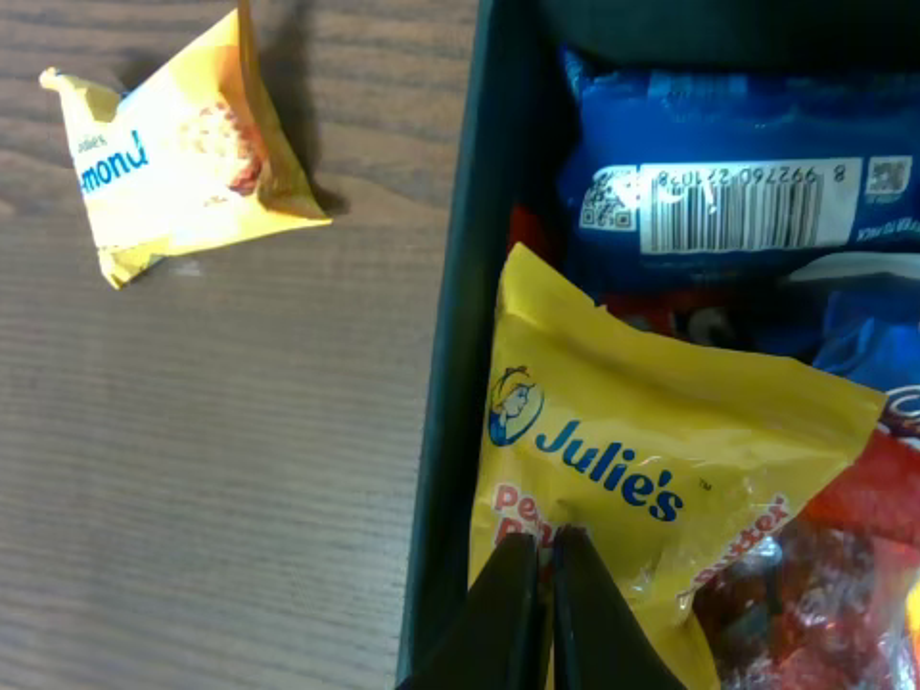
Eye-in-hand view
> How far forward along the gripper's pointing direction does the yellow packet at (188, 173) sit relative to the gripper's fingertips?
[A] 16.8 centimeters
[B] 5.6 centimeters
[C] 9.7 centimeters
[D] 3.3 centimeters
[C] 9.7 centimeters
> Which way is the yellow packet at (188, 173), left or right of the gripper jaws?
[A] right
[B] left
[B] left
> by how far is the yellow packet at (188, 173) above or below the gripper axis in the wrist cam image
[A] 4.1 centimeters down
[B] 4.1 centimeters up
[B] 4.1 centimeters up
